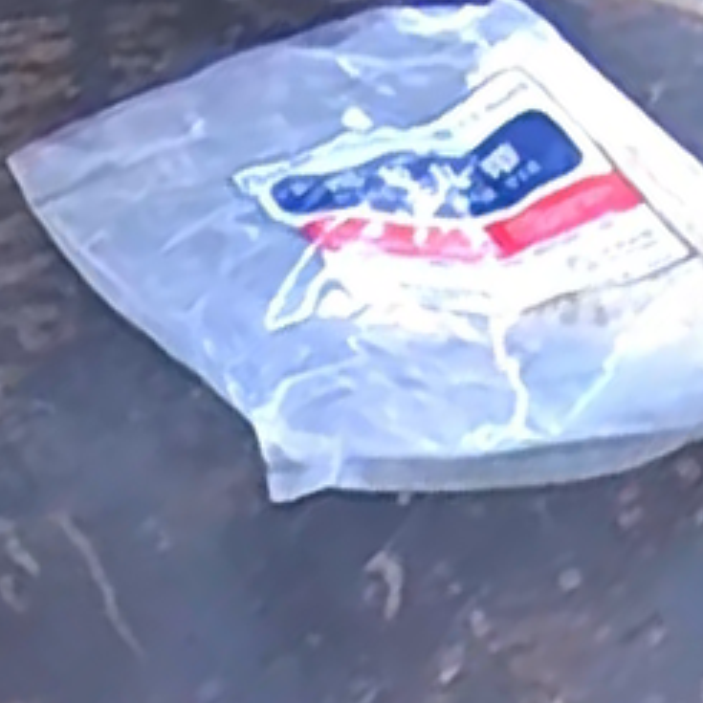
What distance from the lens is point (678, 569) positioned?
0.47 metres

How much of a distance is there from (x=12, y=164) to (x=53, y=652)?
0.698 feet

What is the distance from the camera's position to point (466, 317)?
49.3 centimetres

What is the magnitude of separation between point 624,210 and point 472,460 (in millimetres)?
138

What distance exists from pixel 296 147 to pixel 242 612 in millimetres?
185

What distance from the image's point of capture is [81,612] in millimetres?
469

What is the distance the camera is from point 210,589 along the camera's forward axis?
0.47m

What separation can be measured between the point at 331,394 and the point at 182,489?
0.08 m

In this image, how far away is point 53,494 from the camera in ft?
1.64

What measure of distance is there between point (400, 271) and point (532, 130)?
0.09 meters

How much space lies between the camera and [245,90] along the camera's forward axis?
2.021ft

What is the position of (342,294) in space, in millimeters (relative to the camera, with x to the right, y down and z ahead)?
(-2, -17, 486)

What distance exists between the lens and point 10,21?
0.67m

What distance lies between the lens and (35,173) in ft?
1.98

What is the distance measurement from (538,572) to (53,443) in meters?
0.15

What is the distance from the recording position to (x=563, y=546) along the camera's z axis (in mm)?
474

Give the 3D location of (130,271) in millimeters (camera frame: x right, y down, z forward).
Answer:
(-70, -26, 539)

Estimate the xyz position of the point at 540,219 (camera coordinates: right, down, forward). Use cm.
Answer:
(6.1, -4.2, 53.7)
